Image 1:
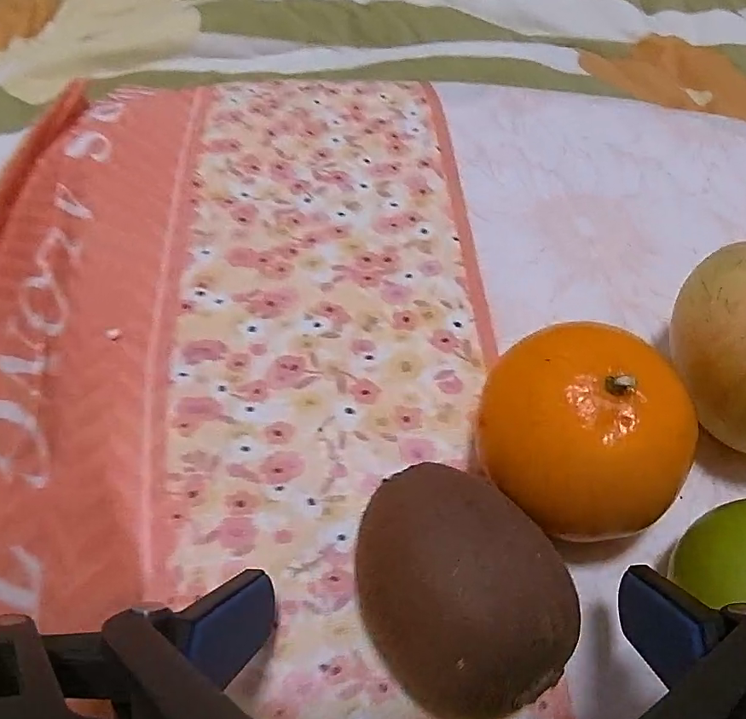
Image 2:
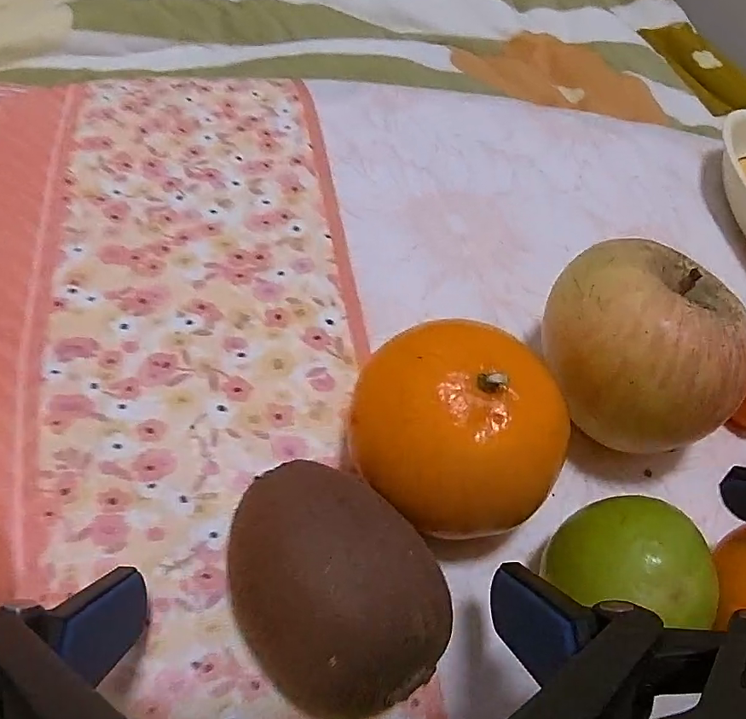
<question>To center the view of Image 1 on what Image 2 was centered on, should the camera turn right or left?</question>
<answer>right</answer>
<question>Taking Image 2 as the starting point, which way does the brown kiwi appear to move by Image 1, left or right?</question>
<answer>right</answer>
